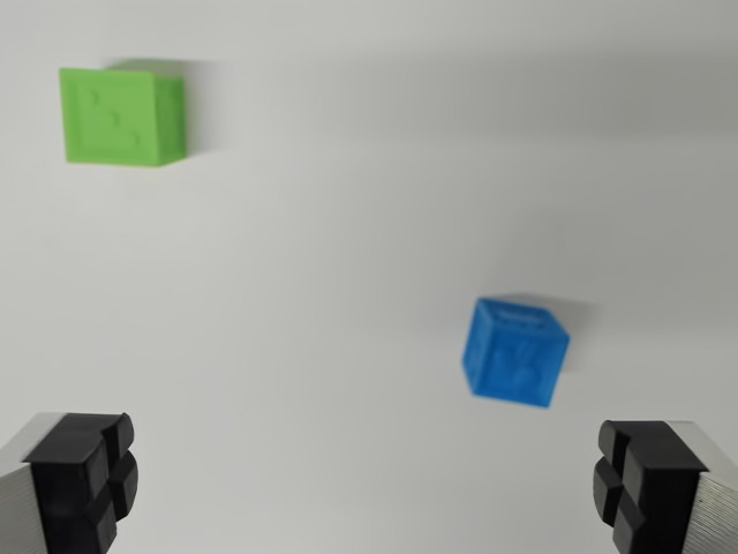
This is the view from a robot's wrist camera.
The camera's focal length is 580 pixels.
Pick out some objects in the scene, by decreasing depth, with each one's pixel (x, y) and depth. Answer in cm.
blue cube: [514, 352], 39.1 cm
green cube: [110, 115], 34.0 cm

